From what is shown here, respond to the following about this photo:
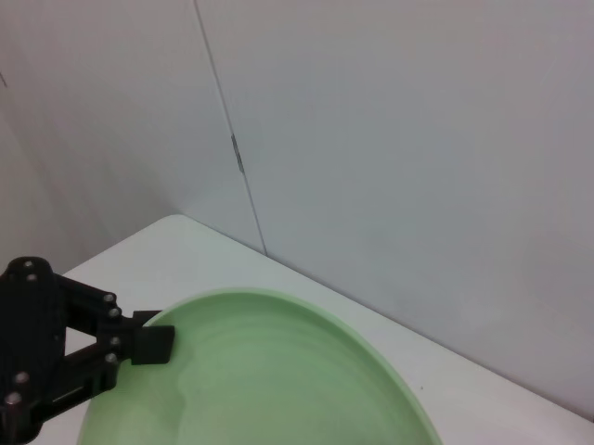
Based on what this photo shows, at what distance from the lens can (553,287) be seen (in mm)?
400

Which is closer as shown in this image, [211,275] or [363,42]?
[363,42]

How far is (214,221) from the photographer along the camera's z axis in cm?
76.5

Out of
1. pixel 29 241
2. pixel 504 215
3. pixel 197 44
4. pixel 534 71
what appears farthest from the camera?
pixel 29 241

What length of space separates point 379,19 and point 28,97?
93.3 centimetres

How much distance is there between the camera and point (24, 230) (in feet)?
4.564

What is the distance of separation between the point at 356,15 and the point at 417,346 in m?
0.301

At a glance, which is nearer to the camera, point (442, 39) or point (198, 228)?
point (442, 39)

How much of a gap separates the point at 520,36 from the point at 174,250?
1.772 feet

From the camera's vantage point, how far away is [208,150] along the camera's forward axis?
2.214 ft

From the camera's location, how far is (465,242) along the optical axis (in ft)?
1.438

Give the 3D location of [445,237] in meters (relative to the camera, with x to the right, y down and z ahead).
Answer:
(0.114, 0.011, 0.453)

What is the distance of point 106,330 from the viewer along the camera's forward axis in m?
0.249

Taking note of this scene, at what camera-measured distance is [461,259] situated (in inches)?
17.76

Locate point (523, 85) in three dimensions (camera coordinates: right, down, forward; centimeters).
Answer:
(13.1, -8.2, 33.6)

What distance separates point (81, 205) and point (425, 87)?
1.008m

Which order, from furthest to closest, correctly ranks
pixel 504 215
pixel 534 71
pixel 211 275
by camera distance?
pixel 211 275 > pixel 504 215 > pixel 534 71

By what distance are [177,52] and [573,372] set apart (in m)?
0.486

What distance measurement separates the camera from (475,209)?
16.30 inches

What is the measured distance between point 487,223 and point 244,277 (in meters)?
0.337

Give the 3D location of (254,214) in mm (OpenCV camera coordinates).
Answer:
(-58, -11, 673)

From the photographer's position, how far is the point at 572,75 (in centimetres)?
31.3

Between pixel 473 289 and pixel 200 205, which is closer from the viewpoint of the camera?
pixel 473 289
